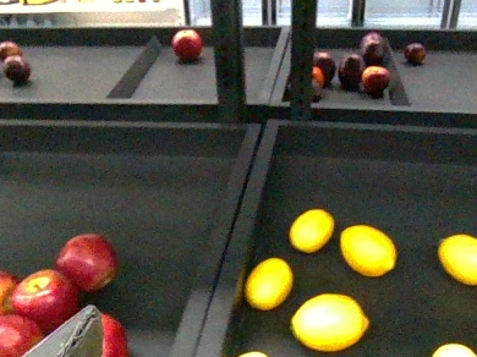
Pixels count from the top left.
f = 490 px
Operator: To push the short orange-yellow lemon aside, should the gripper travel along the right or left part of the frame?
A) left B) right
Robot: B)
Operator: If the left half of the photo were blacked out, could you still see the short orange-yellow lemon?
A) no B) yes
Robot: B)
